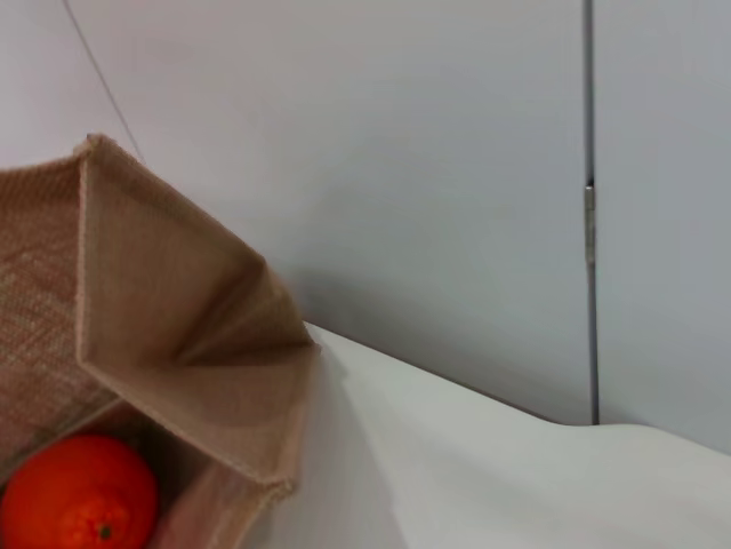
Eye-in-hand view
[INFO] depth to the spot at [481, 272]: 38.9 centimetres.
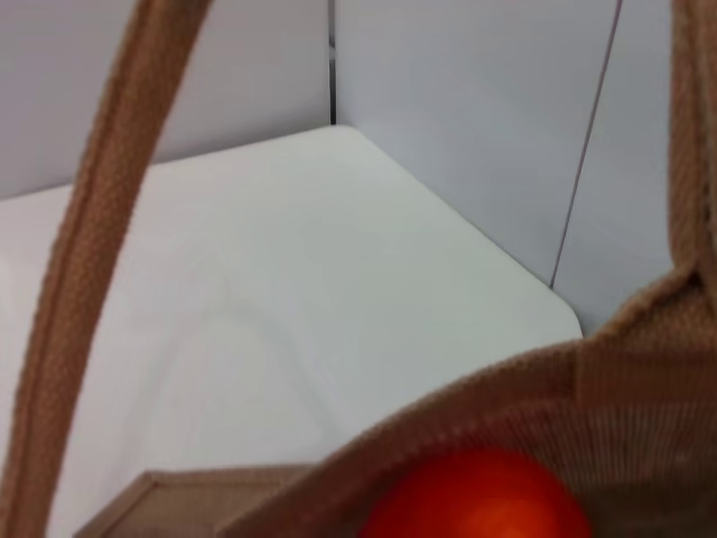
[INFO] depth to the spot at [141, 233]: 63.2 centimetres.
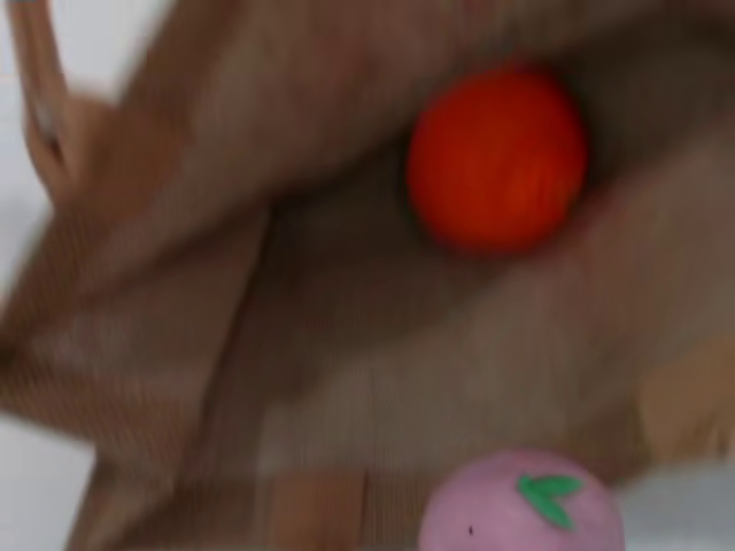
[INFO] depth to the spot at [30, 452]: 34.7 centimetres.
